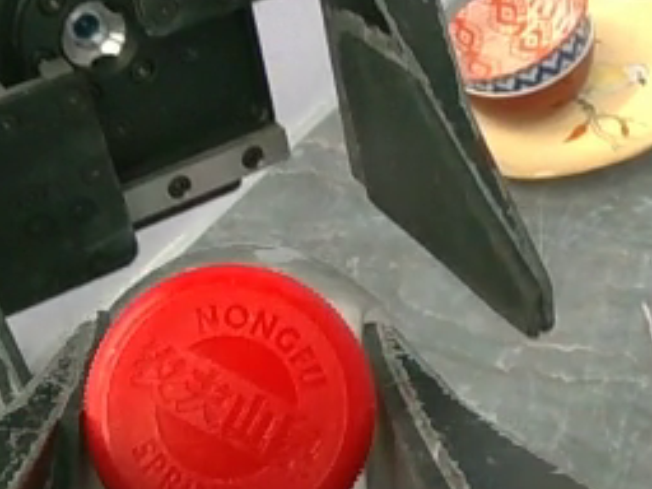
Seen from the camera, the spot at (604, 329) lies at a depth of 0.668m.
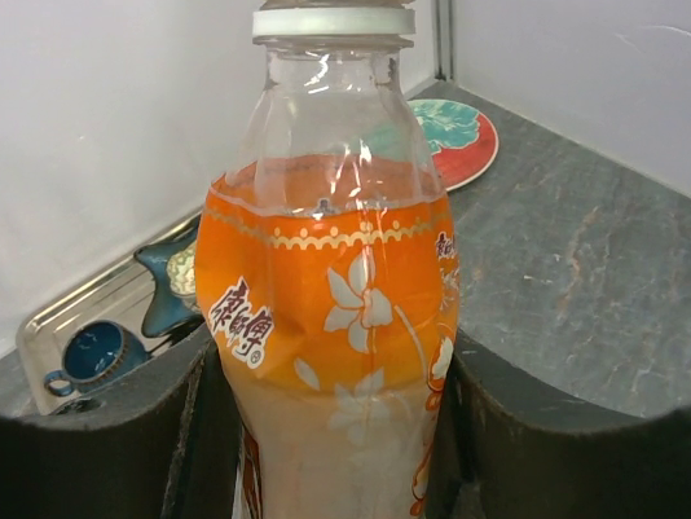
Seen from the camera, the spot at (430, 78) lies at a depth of 0.913m.
